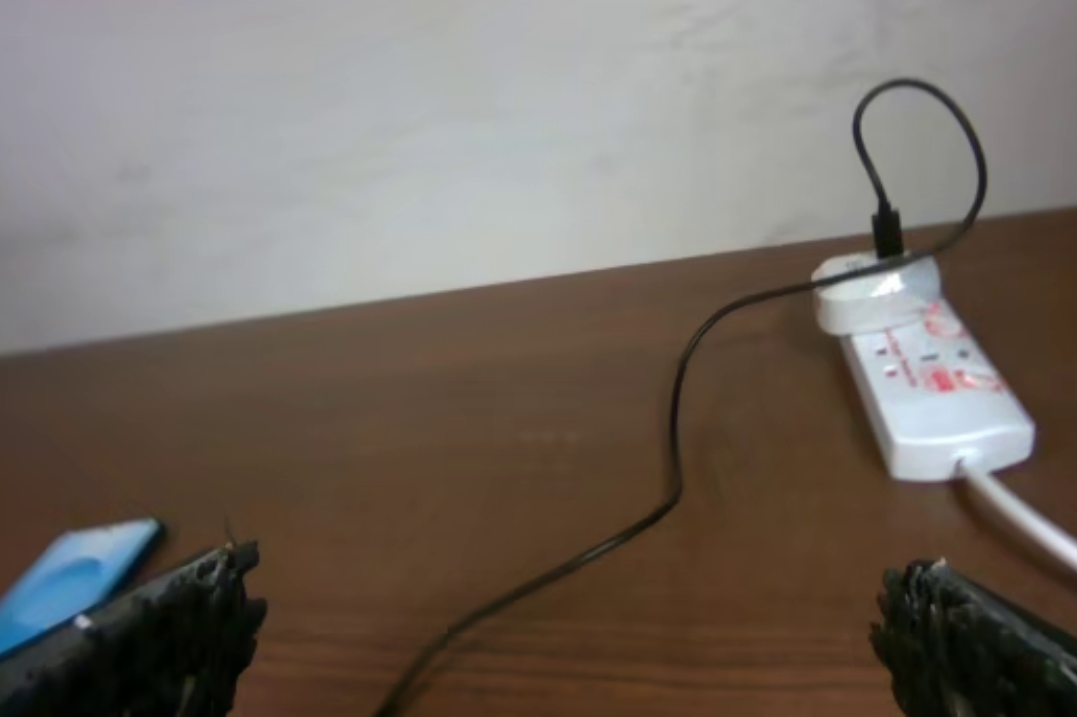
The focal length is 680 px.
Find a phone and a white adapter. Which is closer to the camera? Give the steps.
Phone: pixel (95, 557), depth: about 40.7 cm
White adapter: pixel (950, 423), depth: about 32.5 cm
Depths: 32.5 < 40.7
Answer: white adapter
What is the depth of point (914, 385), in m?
0.35
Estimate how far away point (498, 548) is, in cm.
35.2
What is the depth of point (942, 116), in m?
0.54
